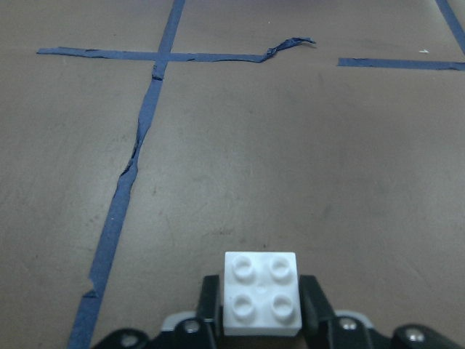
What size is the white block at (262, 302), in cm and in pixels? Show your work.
Physical size ≈ 3.3 cm
Opposite edges: (262, 334), (263, 252)
Apparent size = √((263 - 262)² + (334 - 252)²) = 82 px
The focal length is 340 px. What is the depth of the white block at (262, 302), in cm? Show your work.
Distance from the camera = focal length × physical size / apparent size = 340 × 3.3 / 82 = 13.7 cm
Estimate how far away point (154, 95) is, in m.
0.240
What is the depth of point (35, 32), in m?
0.286
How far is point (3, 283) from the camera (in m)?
0.164
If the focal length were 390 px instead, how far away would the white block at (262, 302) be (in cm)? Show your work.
Distance from the camera = focal length × physical size / apparent size = 390 × 3.3 / 82 = 15.7 cm
